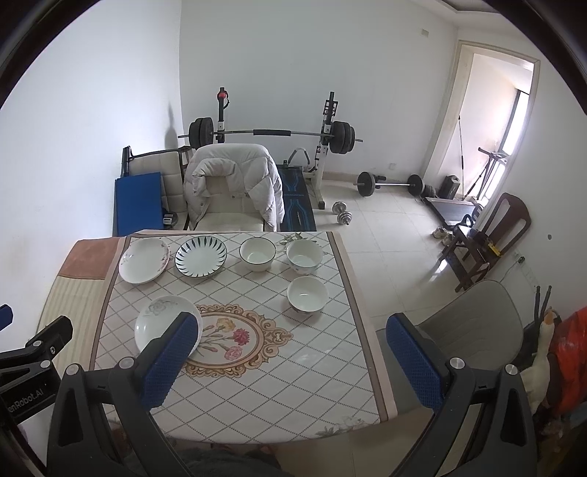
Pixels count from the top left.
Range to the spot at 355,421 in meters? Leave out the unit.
0.40
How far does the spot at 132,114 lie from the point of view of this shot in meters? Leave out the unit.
0.98
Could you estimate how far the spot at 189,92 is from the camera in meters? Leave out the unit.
1.62
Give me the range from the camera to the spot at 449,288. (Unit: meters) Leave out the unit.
1.58
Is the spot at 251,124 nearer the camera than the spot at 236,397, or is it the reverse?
spot at 236,397
